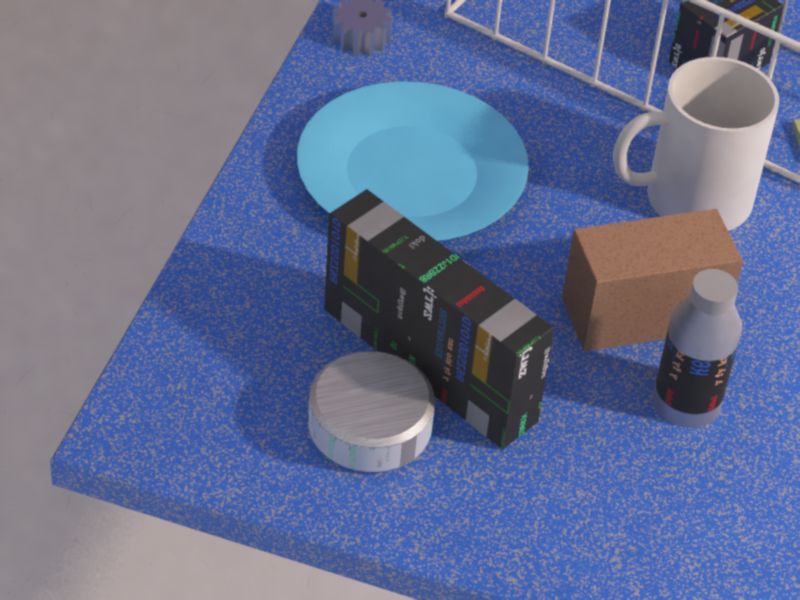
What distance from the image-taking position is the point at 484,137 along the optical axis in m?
1.65

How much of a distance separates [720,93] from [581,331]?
0.23 meters

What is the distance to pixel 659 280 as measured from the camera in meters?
1.48

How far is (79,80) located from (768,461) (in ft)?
4.95

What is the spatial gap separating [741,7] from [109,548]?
947mm

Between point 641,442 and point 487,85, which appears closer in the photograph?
point 641,442

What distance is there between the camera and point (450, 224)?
158.1 centimetres

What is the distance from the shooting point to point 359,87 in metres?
1.70

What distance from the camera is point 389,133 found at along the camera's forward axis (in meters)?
1.66

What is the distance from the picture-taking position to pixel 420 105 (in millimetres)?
1671

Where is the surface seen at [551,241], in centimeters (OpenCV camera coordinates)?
(11.4, -4.4, 159.3)

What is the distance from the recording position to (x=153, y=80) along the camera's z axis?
276.1 centimetres

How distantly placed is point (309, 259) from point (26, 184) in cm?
112.9

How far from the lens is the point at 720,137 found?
1.54m

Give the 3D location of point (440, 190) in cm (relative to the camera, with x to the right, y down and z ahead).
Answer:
(3.1, -8.4, 161.7)

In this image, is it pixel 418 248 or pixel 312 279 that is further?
pixel 312 279

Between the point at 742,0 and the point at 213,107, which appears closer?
the point at 742,0

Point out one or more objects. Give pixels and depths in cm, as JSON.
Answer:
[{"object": "plate", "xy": [416, 155], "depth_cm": 164.2}, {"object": "mug", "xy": [701, 150], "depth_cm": 155.0}]
